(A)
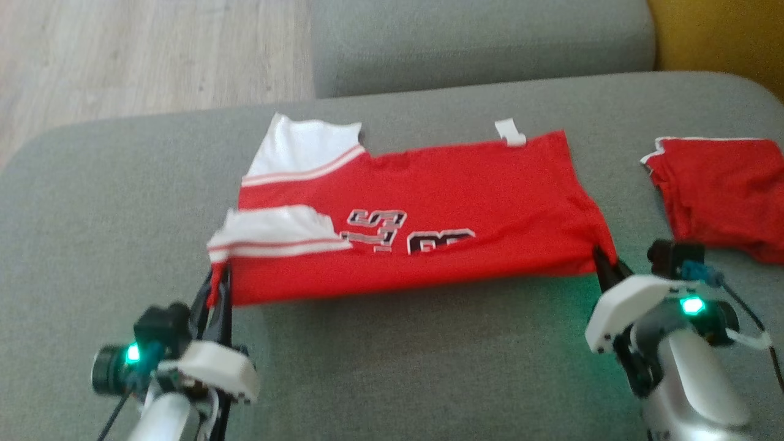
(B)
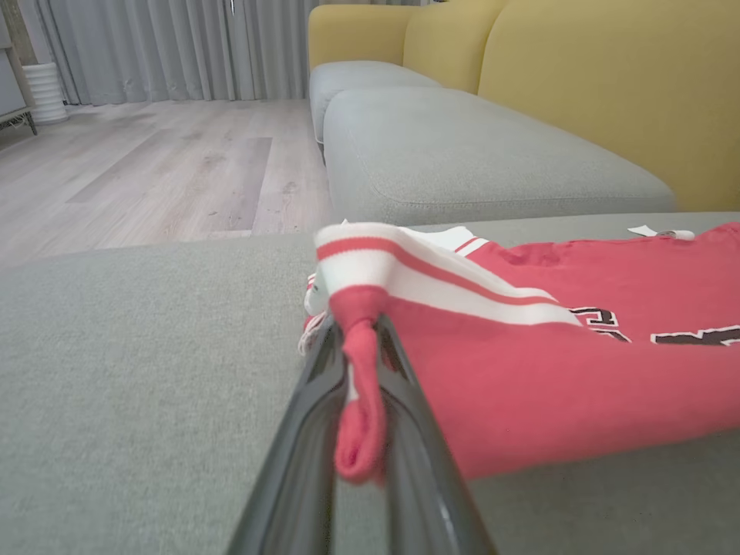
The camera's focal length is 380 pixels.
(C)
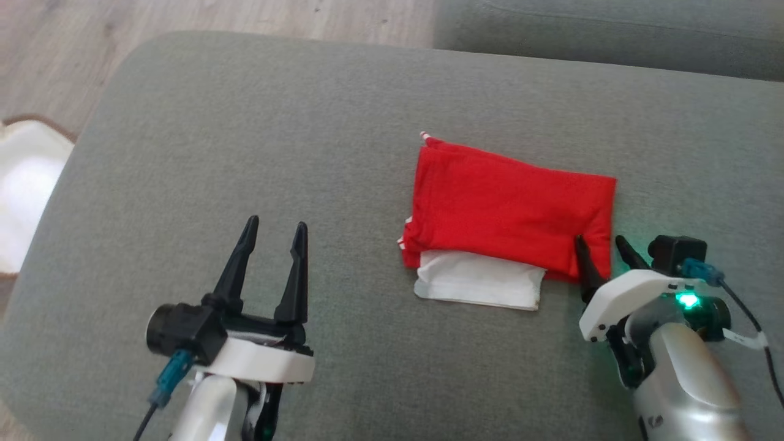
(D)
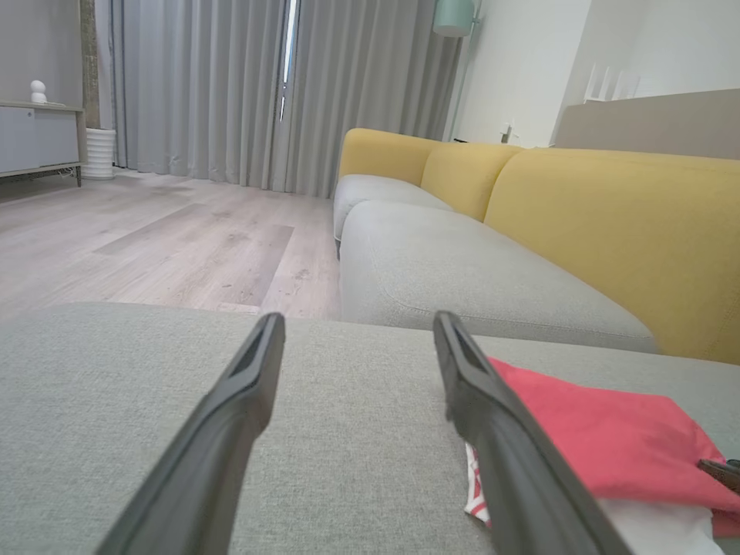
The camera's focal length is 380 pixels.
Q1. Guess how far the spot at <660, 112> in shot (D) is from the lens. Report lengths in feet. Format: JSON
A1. {"result_ft": 4.0}

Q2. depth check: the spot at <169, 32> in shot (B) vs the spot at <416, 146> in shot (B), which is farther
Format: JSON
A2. {"result": "spot at <169, 32> in shot (B)"}

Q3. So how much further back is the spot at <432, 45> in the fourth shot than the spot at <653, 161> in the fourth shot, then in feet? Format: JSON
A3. {"result_ft": 8.0}

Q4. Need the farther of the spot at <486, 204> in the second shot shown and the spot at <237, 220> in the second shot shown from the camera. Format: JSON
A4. {"result": "spot at <237, 220> in the second shot shown"}

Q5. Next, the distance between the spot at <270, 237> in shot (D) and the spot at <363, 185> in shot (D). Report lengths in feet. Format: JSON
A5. {"result_ft": 1.9}

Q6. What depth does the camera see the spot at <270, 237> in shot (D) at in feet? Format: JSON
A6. {"result_ft": 6.7}

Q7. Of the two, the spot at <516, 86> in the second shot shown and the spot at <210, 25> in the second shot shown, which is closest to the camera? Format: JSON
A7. {"result": "spot at <516, 86> in the second shot shown"}

